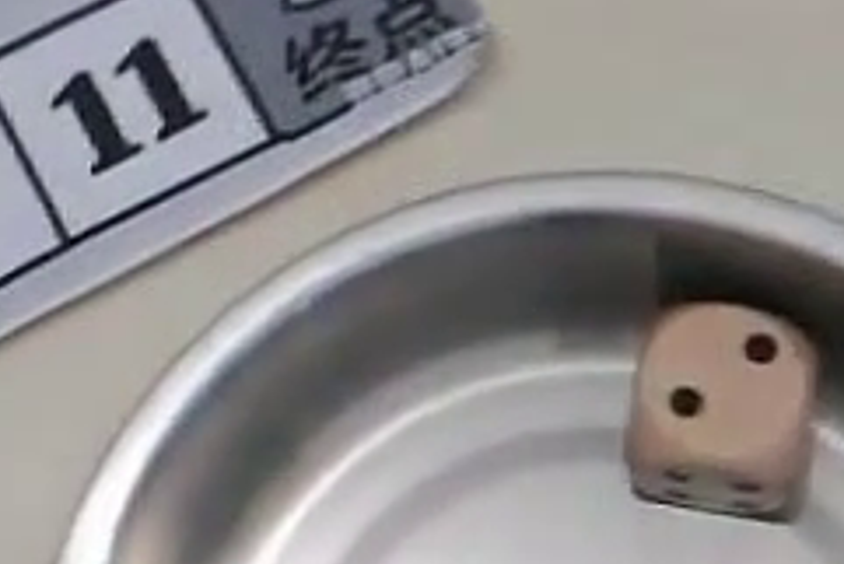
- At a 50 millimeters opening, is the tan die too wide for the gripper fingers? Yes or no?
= no
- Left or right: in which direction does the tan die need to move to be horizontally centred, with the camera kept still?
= left
